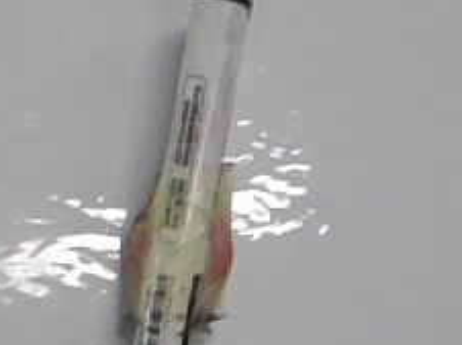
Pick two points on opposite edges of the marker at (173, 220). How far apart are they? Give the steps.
Actual size: about 1.9 cm
Edges: (145, 214), (215, 230)
Size in pixels = sqrt((215 - 145)^2 + (230 - 214)^2) = 72 px
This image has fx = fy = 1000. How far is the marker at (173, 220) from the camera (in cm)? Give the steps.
Distance from the camera = focal length * actual size / size in pixels = 1000 * 1.9 / 72 = 26.4 cm
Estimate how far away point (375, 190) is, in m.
0.299
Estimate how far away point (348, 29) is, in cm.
29.0
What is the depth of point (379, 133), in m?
0.297
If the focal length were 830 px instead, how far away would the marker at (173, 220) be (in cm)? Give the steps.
Distance from the camera = focal length * actual size / size in pixels = 830 * 1.9 / 72 = 21.9 cm
